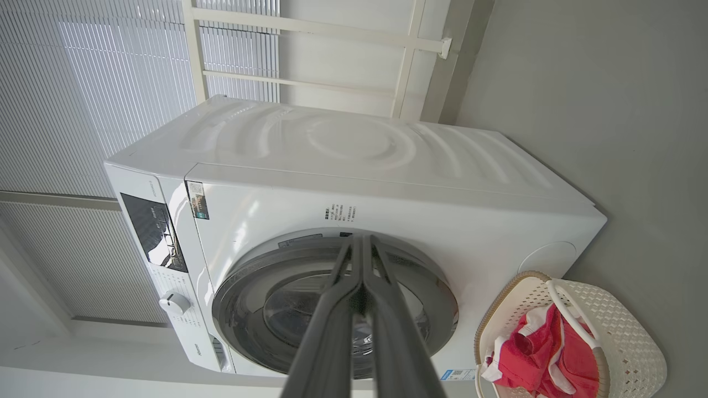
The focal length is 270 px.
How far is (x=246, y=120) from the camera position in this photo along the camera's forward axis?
61.0cm

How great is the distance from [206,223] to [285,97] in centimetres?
106.4

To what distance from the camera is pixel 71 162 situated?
147.2 cm

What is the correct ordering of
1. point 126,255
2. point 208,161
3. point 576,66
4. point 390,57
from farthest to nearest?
point 126,255 → point 390,57 → point 576,66 → point 208,161

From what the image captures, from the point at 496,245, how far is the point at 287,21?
45.21 inches

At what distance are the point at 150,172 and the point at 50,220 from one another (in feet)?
6.903

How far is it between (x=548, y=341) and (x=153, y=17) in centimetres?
180.3

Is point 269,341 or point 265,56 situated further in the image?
point 265,56

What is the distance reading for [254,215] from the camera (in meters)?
0.438

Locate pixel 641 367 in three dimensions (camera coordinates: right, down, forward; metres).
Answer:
(0.381, 0.195, 0.339)

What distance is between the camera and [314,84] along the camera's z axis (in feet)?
4.120

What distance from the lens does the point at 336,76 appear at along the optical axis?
4.118ft

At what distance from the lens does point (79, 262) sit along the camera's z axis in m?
1.877

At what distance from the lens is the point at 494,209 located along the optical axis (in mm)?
436

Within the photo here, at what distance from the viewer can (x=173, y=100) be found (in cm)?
135.8

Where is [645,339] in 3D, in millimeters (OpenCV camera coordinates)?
(416, 169, 366)

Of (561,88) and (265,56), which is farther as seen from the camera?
(265,56)

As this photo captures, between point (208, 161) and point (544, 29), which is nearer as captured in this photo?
point (208, 161)

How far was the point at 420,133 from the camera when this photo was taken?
0.707 metres

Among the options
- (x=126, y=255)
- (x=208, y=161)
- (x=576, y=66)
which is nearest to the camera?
(x=208, y=161)

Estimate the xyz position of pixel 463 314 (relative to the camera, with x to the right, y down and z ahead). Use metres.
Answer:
(0.239, 0.205, 0.597)

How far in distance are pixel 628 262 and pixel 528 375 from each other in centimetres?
25.9

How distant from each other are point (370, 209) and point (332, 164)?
0.393 ft
